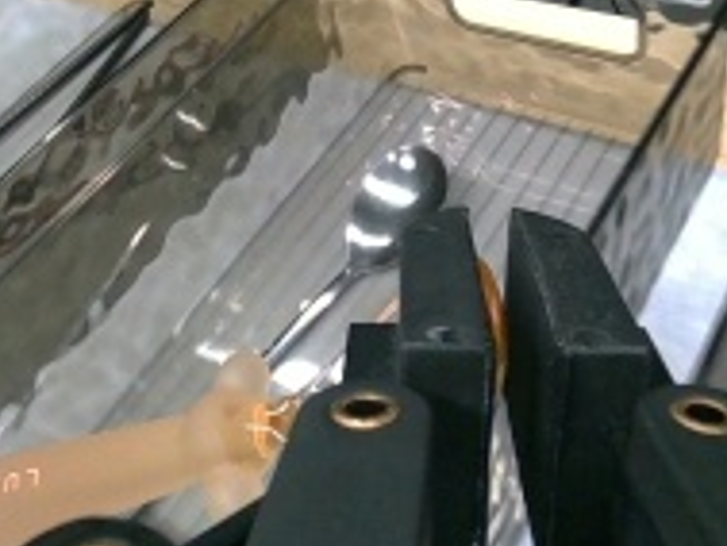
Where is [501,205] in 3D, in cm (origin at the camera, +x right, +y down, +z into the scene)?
(5.3, -2.6, 31.4)

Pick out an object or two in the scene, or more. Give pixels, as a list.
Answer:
- pale spoon (90, 478)

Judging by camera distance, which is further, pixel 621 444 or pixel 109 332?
pixel 109 332

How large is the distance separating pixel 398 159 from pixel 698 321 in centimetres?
11.8

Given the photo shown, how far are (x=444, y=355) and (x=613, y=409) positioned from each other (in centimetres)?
1.6

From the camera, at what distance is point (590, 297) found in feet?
0.276

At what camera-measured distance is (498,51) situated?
0.337m

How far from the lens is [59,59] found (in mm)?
450

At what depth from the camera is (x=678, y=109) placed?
0.235 meters

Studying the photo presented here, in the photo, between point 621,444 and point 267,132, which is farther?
point 267,132

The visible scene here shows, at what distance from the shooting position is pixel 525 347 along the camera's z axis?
9.0 cm

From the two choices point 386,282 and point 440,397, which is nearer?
point 440,397

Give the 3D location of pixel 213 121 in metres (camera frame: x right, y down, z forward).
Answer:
(-0.054, -0.055, 0.300)

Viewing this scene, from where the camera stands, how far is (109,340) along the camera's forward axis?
0.295m

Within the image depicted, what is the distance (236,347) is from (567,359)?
24.2cm

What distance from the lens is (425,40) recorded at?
35.6 cm

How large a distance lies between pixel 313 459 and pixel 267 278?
261mm

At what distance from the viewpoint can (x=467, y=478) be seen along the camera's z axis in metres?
0.079
